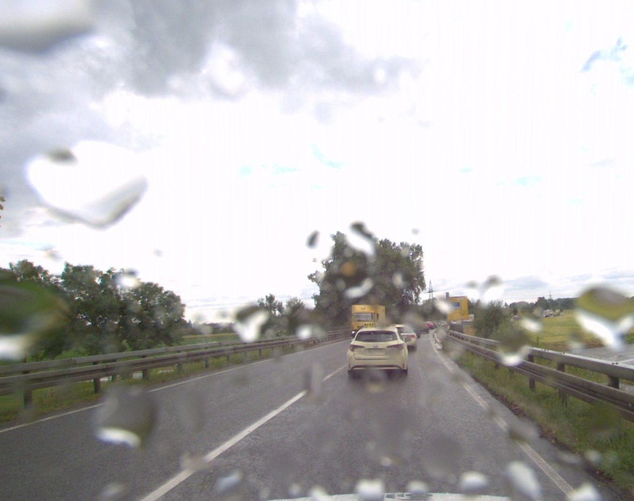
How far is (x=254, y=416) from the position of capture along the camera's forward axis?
7.52 m

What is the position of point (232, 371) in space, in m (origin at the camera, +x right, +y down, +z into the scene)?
(-2.75, 4.08, 15.71)

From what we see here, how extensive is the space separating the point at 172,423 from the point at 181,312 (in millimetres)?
41553

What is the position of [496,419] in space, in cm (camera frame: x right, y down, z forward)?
(276, 255, 643)

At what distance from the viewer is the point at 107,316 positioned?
143 ft

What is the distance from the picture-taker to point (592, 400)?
512 cm

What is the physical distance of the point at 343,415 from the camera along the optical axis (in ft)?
24.0

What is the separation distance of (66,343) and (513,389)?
42.9m

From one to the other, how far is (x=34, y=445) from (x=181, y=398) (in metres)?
3.77

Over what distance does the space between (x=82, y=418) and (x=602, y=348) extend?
68490 mm

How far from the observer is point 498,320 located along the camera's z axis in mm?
25546

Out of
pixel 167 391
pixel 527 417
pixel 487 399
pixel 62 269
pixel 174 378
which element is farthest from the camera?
pixel 62 269

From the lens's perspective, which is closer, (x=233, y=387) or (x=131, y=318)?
(x=233, y=387)

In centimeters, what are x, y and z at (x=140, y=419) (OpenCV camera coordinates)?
(-284, 276, 773)

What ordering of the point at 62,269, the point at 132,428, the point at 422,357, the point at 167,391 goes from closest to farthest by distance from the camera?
the point at 132,428 < the point at 167,391 < the point at 422,357 < the point at 62,269

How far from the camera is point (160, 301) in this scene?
49.4m

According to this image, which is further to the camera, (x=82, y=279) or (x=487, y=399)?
(x=82, y=279)

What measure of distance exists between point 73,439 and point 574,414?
7153 mm

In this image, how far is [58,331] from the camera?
43299 millimetres

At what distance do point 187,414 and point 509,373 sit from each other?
7261 millimetres

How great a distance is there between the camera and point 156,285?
49.4 metres

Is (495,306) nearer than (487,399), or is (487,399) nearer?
(487,399)

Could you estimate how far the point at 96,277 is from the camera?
156 ft
